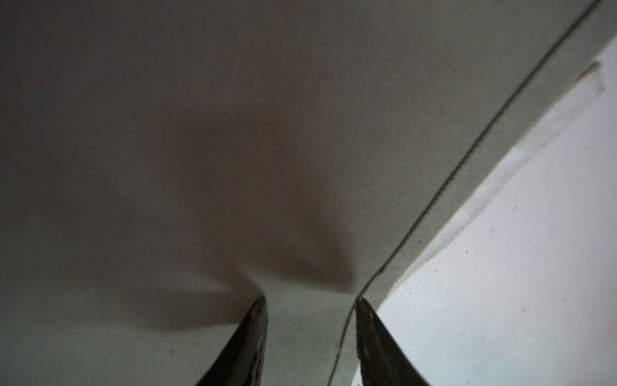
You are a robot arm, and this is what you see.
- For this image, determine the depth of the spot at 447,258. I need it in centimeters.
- 15.4 centimeters
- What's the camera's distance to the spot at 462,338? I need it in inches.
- 7.9 inches
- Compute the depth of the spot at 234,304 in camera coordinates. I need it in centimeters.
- 11.1 centimeters
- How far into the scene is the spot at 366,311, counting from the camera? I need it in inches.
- 3.2 inches
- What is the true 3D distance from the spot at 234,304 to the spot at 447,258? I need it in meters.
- 0.144 meters
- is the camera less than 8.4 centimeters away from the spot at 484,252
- no
